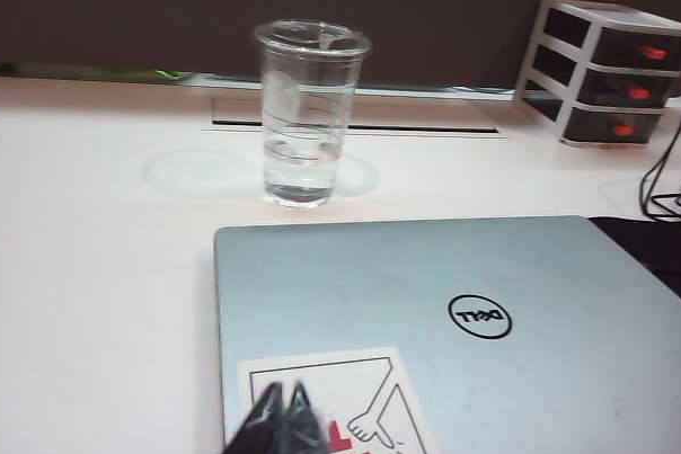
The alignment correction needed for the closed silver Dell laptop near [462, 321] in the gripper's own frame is 8.6 cm to the right and 14.2 cm down.
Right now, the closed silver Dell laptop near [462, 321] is 24.4 cm from the gripper tips.
